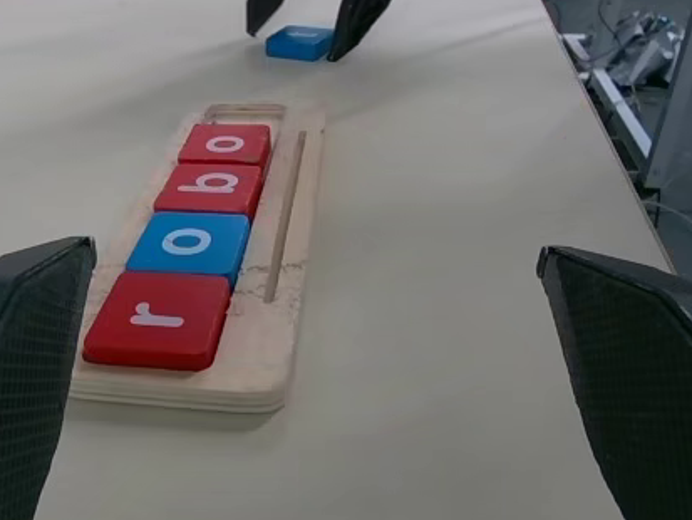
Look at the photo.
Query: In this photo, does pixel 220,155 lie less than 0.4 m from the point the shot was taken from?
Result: yes
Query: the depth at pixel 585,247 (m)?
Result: 0.205 m, roughly.
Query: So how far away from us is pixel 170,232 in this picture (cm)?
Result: 18.1 cm.
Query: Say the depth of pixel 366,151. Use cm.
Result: Pixel 366,151 sits about 25.3 cm away.
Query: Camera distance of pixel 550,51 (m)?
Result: 0.348 m, roughly.
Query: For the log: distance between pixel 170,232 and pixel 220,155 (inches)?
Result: Around 2.1 in, point to point.
